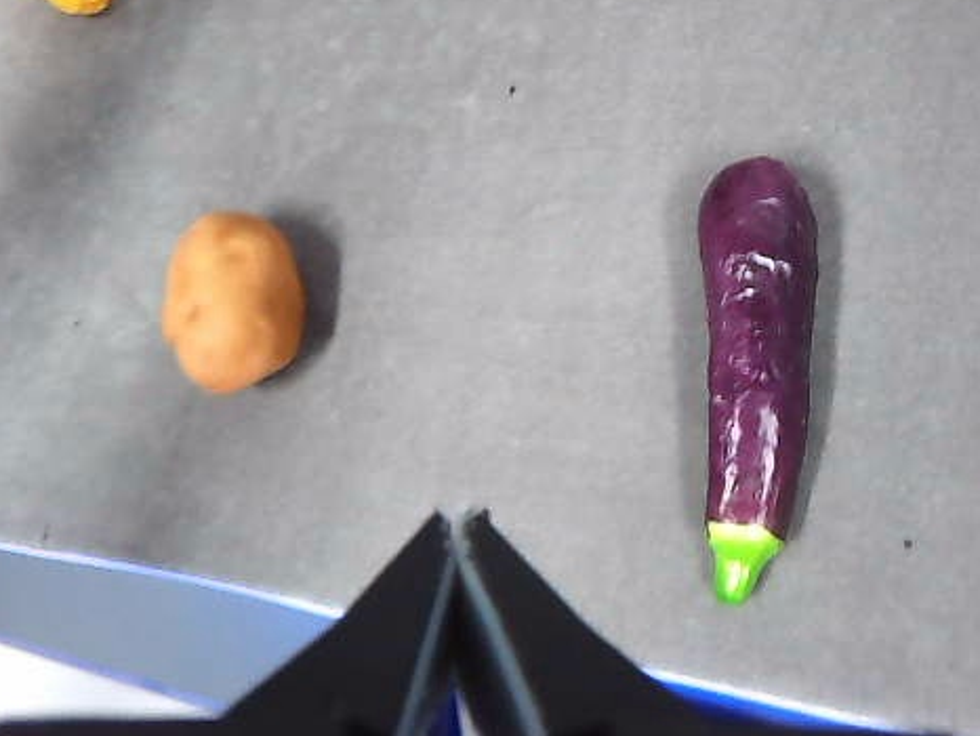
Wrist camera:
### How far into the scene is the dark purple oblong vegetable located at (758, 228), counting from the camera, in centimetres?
The dark purple oblong vegetable located at (758, 228) has a depth from the camera of 34.9 cm.

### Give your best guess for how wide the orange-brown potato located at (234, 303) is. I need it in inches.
The orange-brown potato located at (234, 303) is approximately 2.5 in in width.

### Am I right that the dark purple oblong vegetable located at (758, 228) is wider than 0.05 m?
no

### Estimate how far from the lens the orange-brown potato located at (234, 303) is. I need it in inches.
In camera coordinates, the orange-brown potato located at (234, 303) has a depth of 16.7 in.

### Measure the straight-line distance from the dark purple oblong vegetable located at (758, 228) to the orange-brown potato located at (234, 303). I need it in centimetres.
A straight line from the dark purple oblong vegetable located at (758, 228) to the orange-brown potato located at (234, 303) would be 22.5 cm long.

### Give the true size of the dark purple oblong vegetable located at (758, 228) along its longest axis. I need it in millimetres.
The estimated length of the dark purple oblong vegetable located at (758, 228) is 152 mm.

